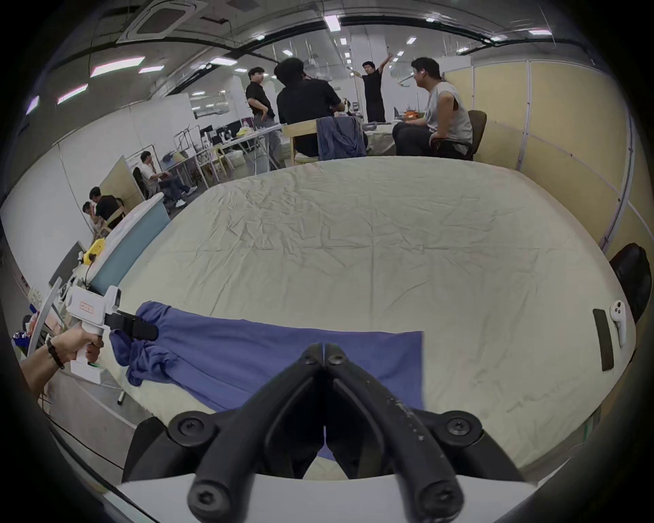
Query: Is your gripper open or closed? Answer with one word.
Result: Closed
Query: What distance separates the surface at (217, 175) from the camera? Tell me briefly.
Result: Depth: 342.1 centimetres.
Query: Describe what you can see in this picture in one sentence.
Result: A blue-violet piece of fabric lies on a pale cloth-covered table in front of a black gripper, while a hand at the left holds a white handheld device and several people sit or stand in the room behind.
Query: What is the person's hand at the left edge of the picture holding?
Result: A white and black handheld gripper device
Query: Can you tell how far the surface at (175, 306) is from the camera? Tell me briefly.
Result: Roughly 37.9 centimetres from the viewpoint.
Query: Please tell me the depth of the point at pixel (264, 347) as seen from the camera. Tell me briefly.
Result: Its depth is about 26.8 centimetres.
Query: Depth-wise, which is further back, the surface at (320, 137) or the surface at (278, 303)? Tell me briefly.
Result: The surface at (320, 137) sits farther back.
